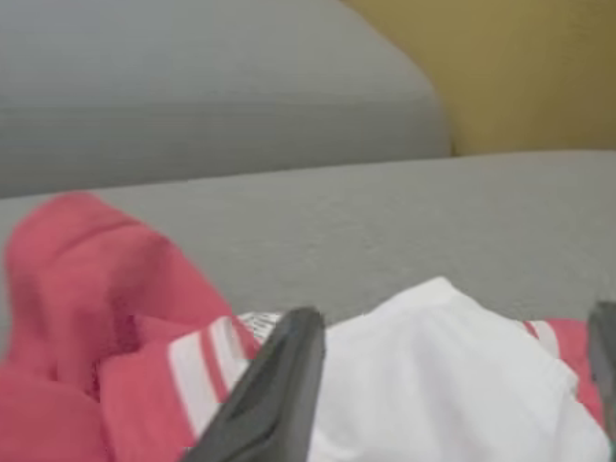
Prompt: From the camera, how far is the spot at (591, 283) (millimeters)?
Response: Looks like 341 mm.

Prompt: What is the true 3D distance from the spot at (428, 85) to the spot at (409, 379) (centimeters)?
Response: Straight line: 56.7 cm.

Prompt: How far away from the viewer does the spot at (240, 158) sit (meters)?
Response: Roughly 0.560 m from the viewpoint.

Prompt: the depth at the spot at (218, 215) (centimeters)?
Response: 34.0 cm from the camera.

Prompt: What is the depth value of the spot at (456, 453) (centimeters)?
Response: Approximately 15.1 cm.

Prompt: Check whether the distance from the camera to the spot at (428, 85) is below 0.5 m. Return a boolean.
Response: False

